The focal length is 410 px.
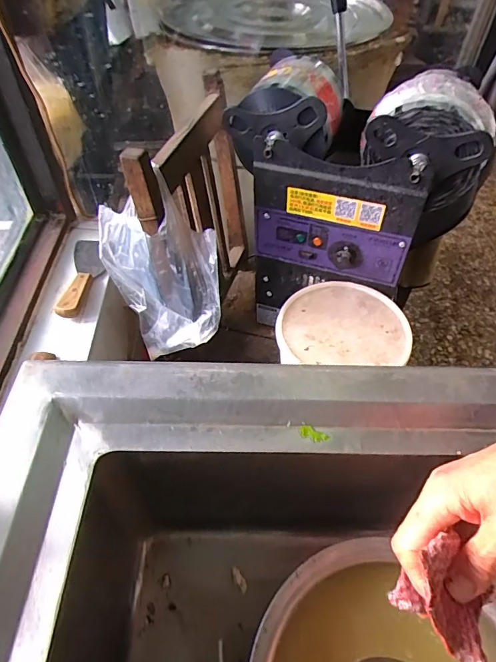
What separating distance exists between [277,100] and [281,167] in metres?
0.089

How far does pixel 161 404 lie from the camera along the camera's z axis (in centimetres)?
38.6

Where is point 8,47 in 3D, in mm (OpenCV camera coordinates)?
(-340, -401, 588)

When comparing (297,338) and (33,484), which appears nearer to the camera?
(33,484)

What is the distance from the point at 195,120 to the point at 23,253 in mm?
367

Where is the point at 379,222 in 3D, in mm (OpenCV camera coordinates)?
(200, -165, 629)

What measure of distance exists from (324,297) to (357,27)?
617 mm

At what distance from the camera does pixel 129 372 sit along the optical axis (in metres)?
0.403

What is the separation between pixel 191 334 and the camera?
71.4 cm

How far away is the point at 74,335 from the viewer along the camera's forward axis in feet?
2.148

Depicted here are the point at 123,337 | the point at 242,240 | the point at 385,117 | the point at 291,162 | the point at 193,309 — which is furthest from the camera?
the point at 242,240

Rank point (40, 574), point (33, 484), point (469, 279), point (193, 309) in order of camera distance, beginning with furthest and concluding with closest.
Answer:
point (469, 279)
point (193, 309)
point (33, 484)
point (40, 574)

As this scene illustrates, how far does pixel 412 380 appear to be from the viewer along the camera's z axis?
40.3cm

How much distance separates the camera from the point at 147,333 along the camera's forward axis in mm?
728

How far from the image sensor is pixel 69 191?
784 millimetres

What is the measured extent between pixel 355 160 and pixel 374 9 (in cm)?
45.9

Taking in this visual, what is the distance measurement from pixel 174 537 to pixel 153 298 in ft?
1.225

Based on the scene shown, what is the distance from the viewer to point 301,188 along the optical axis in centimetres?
63.7

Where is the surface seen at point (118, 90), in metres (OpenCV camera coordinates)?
(-0.240, -0.445, 0.767)

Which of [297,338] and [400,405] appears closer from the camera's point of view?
[400,405]

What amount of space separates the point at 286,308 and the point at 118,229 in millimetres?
299

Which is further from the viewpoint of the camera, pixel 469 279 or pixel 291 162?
pixel 469 279

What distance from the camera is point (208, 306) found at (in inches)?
27.21
